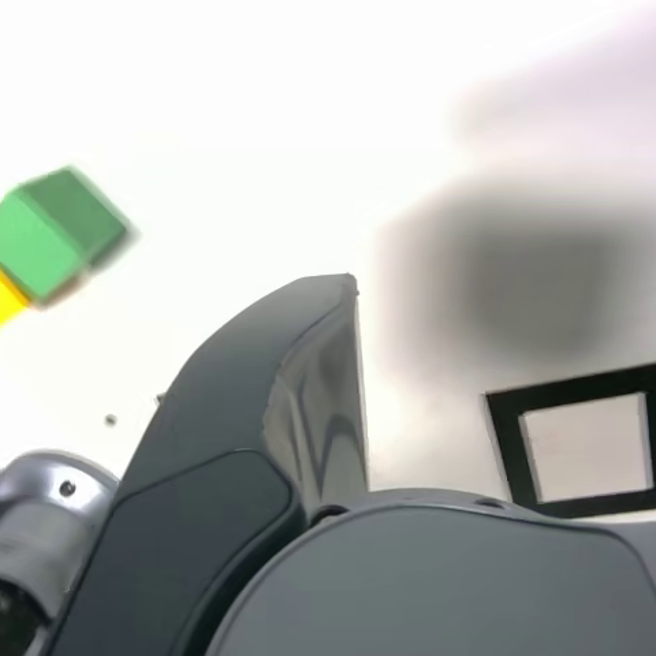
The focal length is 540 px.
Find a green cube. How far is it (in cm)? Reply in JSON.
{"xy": [51, 226], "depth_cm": 23.4}
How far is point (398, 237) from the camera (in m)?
0.255
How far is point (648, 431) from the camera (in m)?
0.288
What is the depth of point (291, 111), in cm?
23.2
